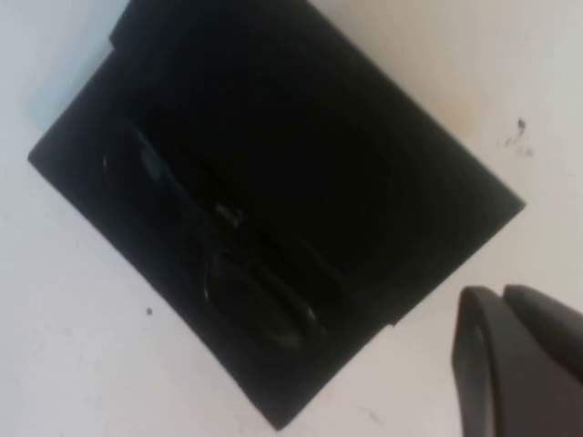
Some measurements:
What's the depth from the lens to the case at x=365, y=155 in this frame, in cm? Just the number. 23.7
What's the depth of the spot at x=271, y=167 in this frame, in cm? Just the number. 24.6
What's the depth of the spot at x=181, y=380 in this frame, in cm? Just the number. 28.0
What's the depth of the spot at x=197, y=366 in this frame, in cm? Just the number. 27.8
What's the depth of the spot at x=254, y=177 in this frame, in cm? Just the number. 24.8
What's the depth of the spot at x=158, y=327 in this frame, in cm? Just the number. 28.3
